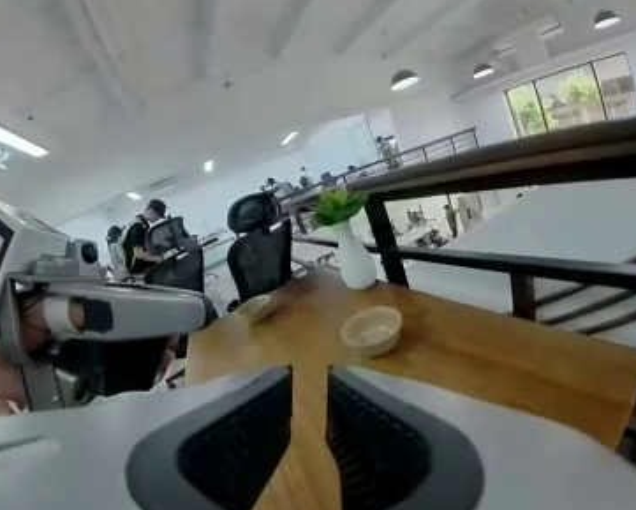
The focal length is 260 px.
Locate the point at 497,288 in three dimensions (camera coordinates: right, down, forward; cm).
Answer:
(163.8, 32.3, 218.2)

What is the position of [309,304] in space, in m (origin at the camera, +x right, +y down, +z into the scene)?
(-0.028, 0.156, 0.837)

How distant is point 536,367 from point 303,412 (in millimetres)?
370

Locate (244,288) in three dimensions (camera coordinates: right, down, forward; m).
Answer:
(-0.320, 0.147, 1.132)

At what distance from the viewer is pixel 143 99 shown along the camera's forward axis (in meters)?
3.697

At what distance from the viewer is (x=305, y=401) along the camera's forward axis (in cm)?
45.2

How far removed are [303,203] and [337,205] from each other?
57.1 centimetres

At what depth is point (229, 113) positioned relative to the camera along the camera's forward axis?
14.755 ft

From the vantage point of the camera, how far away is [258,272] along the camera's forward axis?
1.220 meters

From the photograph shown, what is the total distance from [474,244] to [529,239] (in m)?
0.565

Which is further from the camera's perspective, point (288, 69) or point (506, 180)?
point (288, 69)

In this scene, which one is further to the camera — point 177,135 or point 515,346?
point 177,135

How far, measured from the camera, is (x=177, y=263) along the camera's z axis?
1592mm

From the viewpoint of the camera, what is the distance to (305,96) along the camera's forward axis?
4921 millimetres

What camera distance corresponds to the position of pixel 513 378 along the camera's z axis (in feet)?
1.037

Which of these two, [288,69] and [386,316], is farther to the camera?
[288,69]

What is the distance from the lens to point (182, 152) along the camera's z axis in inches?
171.26

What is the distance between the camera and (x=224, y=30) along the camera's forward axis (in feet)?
10.199

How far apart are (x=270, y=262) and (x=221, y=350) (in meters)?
0.631

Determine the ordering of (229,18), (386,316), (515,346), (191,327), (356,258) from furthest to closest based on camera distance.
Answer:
(229,18), (356,258), (386,316), (515,346), (191,327)

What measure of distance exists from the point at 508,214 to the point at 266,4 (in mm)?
4118

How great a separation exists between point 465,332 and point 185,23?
171.11 inches

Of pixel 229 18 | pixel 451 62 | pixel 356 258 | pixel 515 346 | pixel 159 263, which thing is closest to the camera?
pixel 515 346
